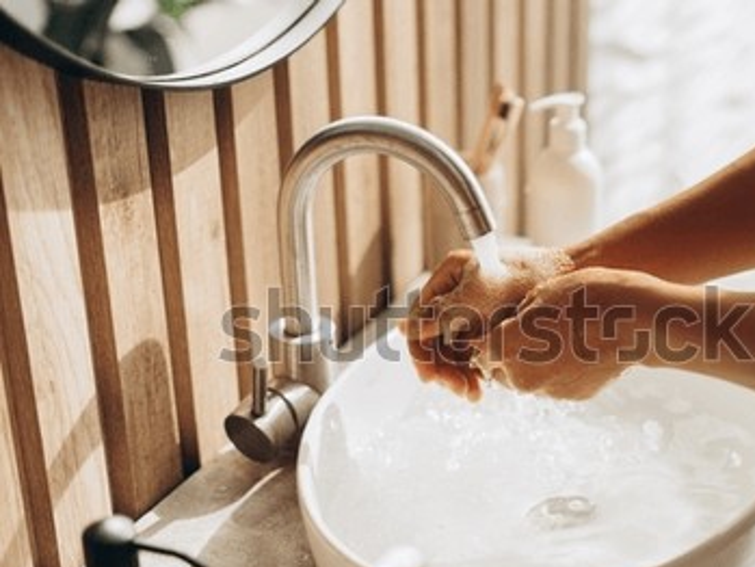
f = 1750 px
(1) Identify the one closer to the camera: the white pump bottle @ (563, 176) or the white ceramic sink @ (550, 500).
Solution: the white ceramic sink
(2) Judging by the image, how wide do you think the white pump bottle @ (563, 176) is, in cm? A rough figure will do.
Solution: about 7 cm
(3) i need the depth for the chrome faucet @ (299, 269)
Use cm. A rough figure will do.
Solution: about 137 cm
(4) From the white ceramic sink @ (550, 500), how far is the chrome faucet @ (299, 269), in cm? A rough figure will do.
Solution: about 27 cm
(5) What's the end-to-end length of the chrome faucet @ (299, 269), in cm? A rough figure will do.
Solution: about 28 cm
